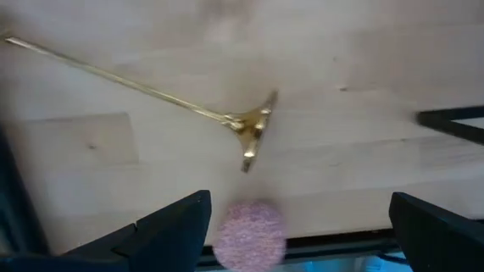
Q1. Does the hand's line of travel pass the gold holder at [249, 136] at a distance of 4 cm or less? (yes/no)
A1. Yes

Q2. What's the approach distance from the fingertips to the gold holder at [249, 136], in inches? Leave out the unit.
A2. 3.5

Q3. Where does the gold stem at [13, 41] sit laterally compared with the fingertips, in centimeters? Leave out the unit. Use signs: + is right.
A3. -21.6

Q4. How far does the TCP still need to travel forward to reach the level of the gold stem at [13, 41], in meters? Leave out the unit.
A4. 0.136

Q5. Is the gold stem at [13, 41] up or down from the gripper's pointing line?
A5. up

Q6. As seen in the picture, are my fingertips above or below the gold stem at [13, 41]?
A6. Below

